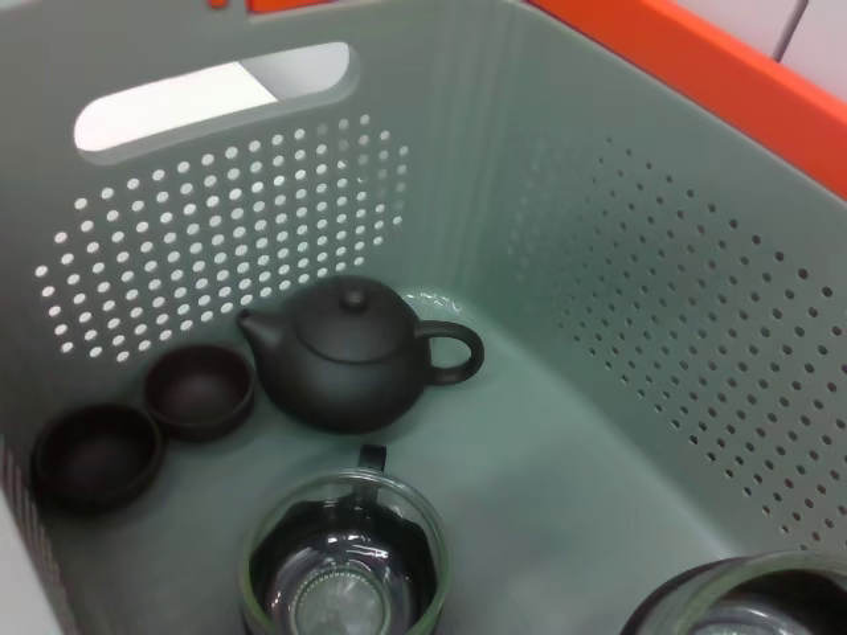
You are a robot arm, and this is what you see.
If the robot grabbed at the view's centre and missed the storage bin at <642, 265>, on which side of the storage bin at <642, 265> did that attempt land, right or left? left
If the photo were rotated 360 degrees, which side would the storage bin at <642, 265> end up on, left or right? right
